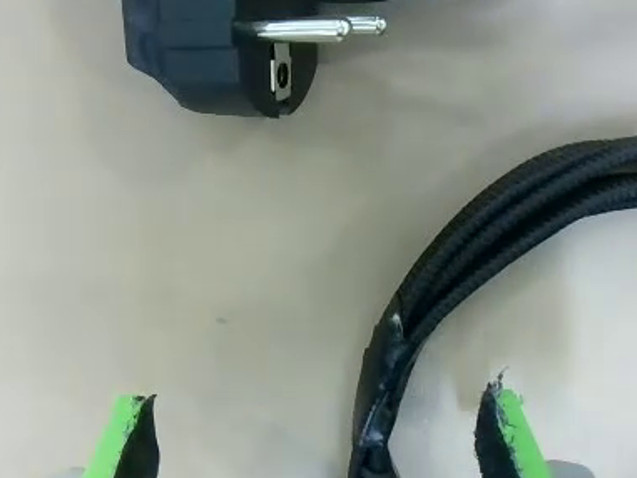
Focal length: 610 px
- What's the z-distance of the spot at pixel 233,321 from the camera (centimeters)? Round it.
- Approximately 16 centimeters.
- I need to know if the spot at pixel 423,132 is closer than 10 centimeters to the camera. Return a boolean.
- false
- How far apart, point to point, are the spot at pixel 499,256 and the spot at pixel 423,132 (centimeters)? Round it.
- About 3 centimeters apart.
